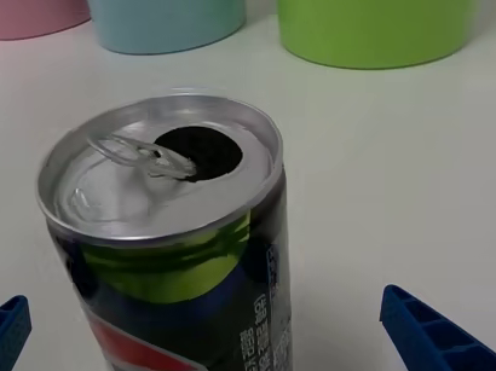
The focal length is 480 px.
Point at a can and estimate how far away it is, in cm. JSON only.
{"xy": [177, 241], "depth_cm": 8.0}
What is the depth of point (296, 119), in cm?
30.1
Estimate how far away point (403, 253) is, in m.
0.201
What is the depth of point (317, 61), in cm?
35.9
